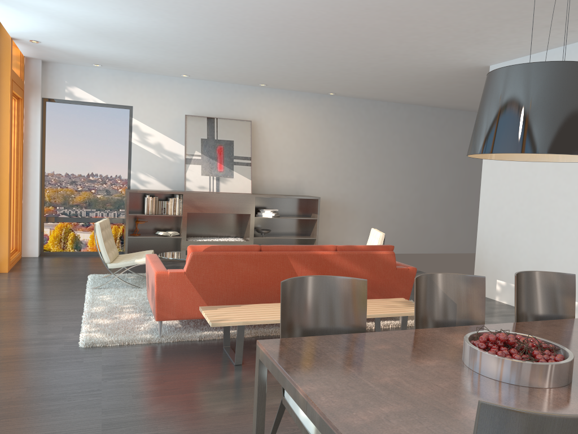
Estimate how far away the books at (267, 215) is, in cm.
908.0
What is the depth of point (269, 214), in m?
9.058
